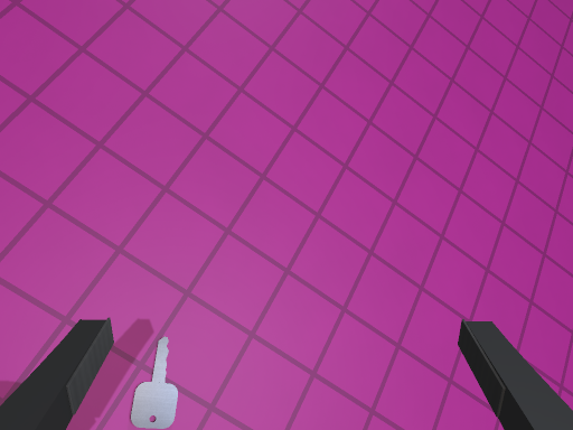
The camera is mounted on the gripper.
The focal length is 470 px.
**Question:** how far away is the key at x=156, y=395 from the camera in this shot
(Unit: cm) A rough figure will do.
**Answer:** 29cm

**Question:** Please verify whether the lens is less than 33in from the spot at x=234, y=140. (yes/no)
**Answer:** yes

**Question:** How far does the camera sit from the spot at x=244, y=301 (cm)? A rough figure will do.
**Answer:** 34cm

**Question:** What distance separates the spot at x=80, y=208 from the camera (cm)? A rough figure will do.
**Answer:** 31cm

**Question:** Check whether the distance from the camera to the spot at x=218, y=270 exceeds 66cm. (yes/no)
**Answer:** no

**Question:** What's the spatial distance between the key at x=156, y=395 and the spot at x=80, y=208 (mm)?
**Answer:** 131mm

